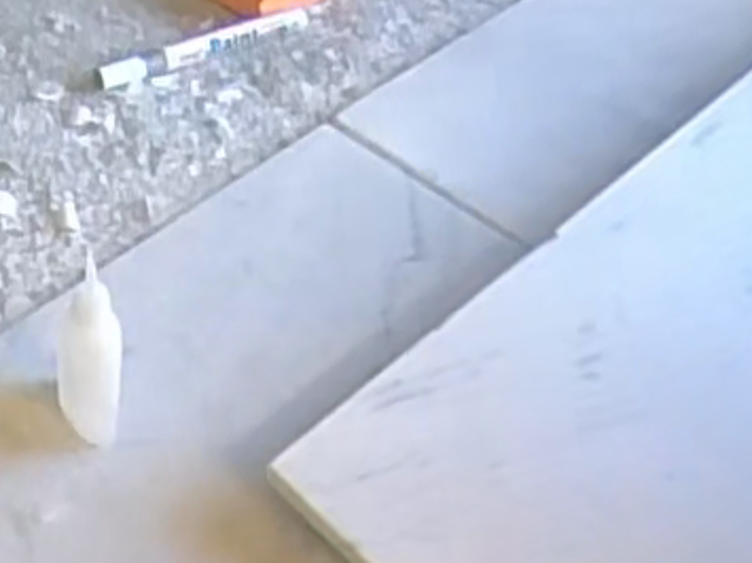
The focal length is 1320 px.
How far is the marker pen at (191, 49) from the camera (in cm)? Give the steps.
Opposite edges: (98, 81), (310, 15)
Physical size across the view ≈ 13.4 cm
Size in pixels = √((310 − 98)² + (81 − 15)²) = 222 px
Depth = focal length × physical size ÷ size in pixels = 1320 × 13.4 ÷ 222 = 79.7 cm
